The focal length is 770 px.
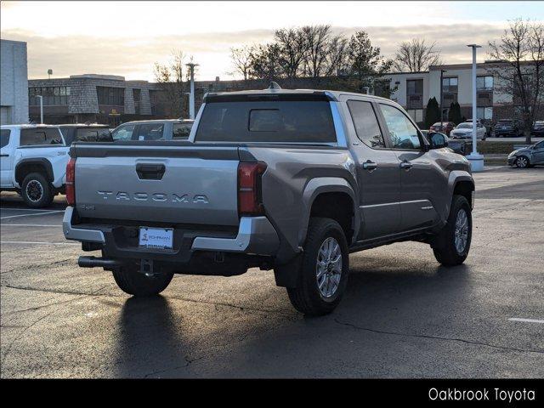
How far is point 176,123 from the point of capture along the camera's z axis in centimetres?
1864

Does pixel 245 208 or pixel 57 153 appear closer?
pixel 245 208

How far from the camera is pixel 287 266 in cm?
657

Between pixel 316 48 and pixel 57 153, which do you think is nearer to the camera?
pixel 57 153

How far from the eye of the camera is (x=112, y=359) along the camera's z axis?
5.97m

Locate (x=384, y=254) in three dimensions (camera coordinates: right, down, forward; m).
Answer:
(1.54, 0.69, 10.60)

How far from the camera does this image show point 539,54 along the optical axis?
154 feet

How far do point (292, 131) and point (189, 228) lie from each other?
1.99 m

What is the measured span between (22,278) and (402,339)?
5.24 m

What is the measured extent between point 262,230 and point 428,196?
11.1ft

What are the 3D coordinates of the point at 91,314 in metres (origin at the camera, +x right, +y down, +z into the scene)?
(-1.75, 1.07, 7.49)

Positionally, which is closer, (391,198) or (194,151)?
(194,151)

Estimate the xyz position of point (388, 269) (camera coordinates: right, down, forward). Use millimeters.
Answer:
(1424, 803, 9438)

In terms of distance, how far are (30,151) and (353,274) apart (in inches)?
459

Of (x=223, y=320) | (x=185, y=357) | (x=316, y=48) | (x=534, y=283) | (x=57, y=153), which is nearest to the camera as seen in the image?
(x=185, y=357)

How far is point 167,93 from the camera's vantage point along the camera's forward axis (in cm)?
6575

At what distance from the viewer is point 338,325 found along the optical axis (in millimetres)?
6750

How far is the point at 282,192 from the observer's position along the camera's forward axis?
20.8 ft

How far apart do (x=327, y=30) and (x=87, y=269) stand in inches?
2166

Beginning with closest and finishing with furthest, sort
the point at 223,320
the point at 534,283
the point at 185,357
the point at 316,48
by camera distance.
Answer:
1. the point at 185,357
2. the point at 223,320
3. the point at 534,283
4. the point at 316,48

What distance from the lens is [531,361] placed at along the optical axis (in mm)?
5570

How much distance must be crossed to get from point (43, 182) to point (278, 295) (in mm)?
11705

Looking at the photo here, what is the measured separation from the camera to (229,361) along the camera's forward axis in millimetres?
5797
